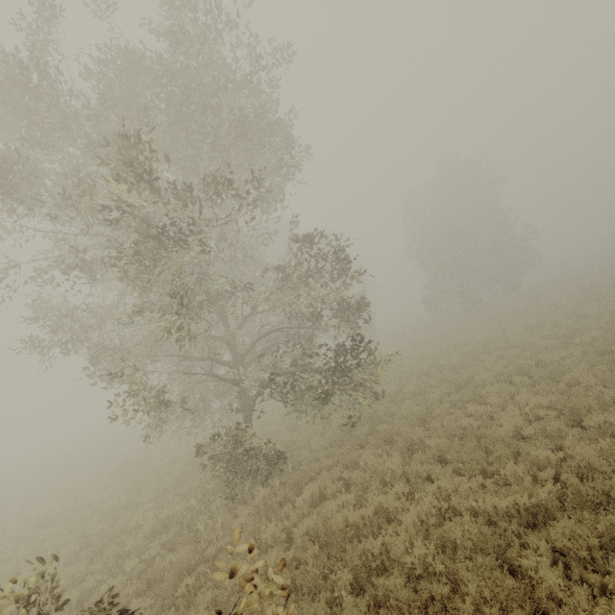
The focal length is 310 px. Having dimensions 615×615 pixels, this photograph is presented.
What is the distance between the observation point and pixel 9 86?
8.92 meters

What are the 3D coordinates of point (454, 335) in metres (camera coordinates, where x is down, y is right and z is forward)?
(2.19, 11.34, 23.80)

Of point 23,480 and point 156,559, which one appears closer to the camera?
point 156,559

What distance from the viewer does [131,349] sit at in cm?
1246

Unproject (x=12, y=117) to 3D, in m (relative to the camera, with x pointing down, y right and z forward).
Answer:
(-6.46, -10.03, 10.47)

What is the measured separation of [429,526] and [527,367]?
28.9 feet

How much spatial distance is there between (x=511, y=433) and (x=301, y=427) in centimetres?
869

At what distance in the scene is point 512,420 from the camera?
29.1 ft

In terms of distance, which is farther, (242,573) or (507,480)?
(507,480)

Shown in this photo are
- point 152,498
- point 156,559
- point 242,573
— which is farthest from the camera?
point 152,498

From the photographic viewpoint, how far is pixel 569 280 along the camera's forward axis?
3319cm

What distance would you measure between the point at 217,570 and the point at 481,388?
34.1ft

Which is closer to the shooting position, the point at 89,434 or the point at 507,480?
the point at 507,480

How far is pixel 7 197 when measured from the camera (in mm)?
8195

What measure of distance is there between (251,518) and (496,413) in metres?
8.18

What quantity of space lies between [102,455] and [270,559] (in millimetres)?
23920

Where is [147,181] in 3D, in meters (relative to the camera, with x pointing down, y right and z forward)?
(-2.73, -3.46, 6.65)

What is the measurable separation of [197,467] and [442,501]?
12.2 meters

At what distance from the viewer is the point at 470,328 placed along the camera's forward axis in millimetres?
26281

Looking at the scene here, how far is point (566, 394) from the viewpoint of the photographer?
9.84 meters

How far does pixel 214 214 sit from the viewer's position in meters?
7.86

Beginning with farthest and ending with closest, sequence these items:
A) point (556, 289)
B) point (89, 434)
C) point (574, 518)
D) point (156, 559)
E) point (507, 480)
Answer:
point (89, 434) > point (556, 289) > point (156, 559) > point (507, 480) > point (574, 518)
